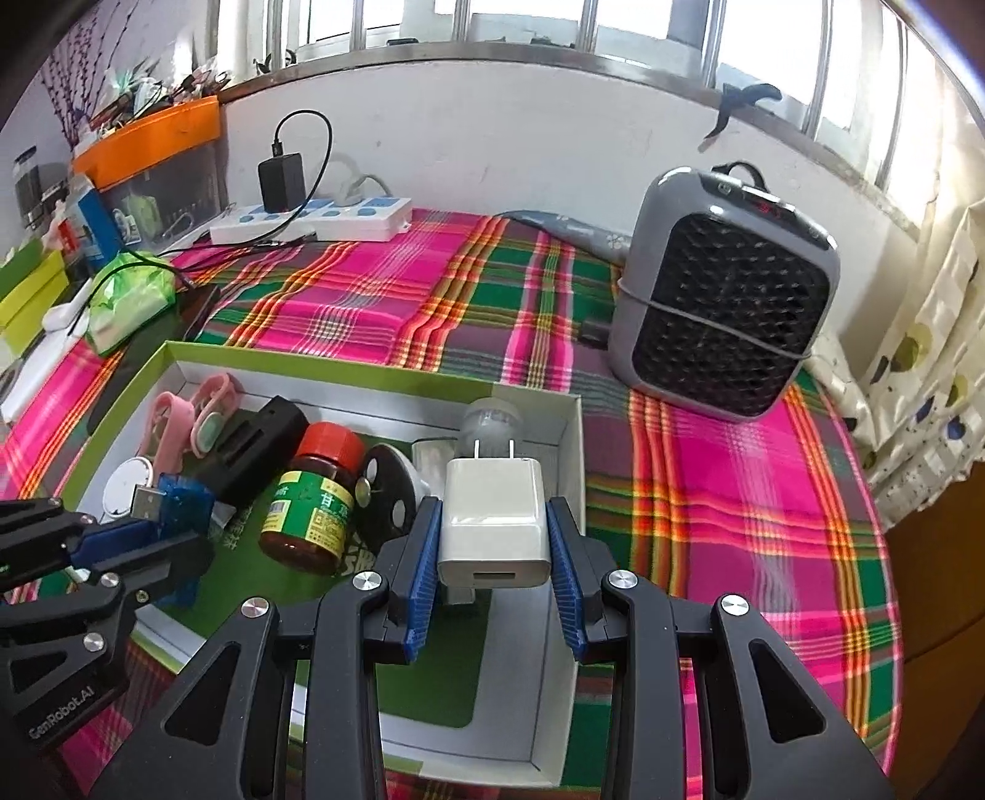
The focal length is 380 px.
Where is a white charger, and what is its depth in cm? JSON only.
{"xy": [494, 515], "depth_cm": 10.9}
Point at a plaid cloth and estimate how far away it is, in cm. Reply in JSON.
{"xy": [761, 509], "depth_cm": 16.4}
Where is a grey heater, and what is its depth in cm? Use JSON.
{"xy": [730, 279], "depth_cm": 14.4}
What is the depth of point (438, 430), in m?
0.178
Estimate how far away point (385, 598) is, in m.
0.076
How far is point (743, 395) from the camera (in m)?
0.177
